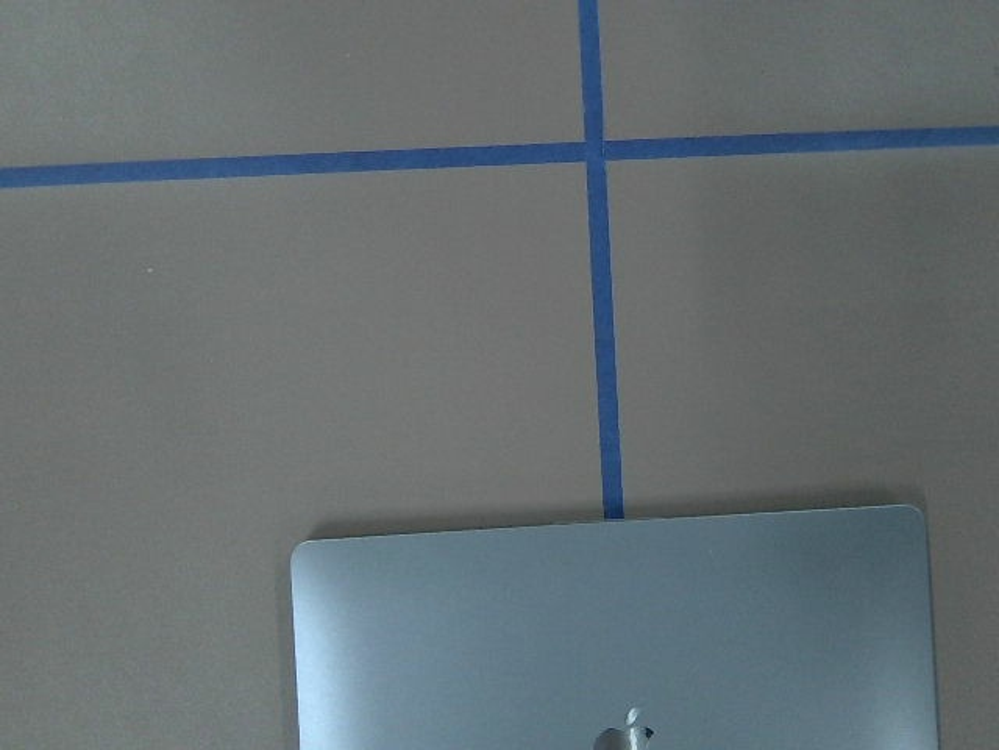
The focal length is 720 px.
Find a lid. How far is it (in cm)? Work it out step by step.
Location: (625, 627)
Opposite edges: (295, 658), (932, 626)
Span in the image = √((932 - 295)² + (658 - 626)²) = 638 px
Physical span ≈ 30.4 cm
Depth = focal length · physical span / span in the image = 720 · 30.4 / 638 = 34.3 cm
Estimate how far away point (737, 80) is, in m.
0.361
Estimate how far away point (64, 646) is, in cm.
34.8
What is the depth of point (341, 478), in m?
0.354
